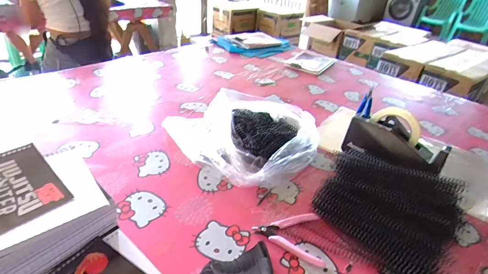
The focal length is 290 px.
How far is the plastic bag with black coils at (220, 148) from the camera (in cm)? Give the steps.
Opposite edges: (162, 120), (313, 158)
Actual span across the line of sight ≈ 37.8 cm
Apparent span = √((313 - 162)² + (158 - 120)²) = 156 px
Distance = focal length × actual span / apparent span = 290 × 37.8 / 156 = 70.3 cm
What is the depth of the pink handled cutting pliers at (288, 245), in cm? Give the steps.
Opposite edges: (251, 227), (325, 267)
Actual span across the line of sight ≈ 14.0 cm
Apparent span = √((325 - 251)² + (267 - 227)²) = 84 px
Distance = focal length × actual span / apparent span = 290 × 14.0 / 84 = 48.3 cm
